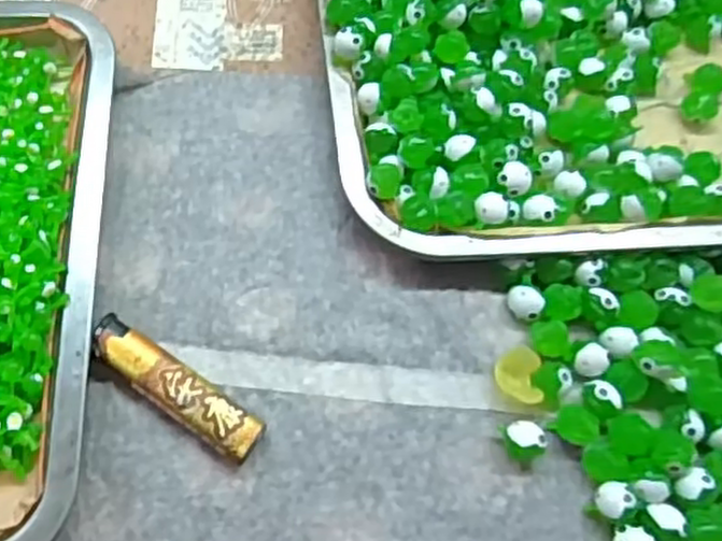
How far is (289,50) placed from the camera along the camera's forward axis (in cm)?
39.3

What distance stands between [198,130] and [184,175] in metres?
0.026

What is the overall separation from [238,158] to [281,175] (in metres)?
0.022

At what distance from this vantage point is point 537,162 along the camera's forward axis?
14.92 inches

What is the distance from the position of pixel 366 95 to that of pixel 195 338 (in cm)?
13.7

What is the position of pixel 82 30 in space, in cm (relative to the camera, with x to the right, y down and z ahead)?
(-13.6, -11.7, 35.2)

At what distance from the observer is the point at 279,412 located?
0.331 metres

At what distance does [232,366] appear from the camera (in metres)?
0.334

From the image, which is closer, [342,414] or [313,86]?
[342,414]

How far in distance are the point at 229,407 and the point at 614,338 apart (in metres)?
0.163

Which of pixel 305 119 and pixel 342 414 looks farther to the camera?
pixel 305 119

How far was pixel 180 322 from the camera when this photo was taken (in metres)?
0.334

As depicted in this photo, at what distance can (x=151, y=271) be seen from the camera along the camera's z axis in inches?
13.40

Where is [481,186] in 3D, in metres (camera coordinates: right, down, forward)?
(0.050, -0.038, 0.355)

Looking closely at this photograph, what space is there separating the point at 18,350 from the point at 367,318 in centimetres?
14.9

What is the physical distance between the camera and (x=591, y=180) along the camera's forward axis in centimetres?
38.3

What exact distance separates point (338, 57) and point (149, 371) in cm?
17.1

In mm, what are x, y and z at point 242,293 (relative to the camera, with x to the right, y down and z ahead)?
(-53, 10, 344)

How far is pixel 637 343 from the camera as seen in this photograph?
1.164 feet

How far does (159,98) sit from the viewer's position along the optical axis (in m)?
0.370
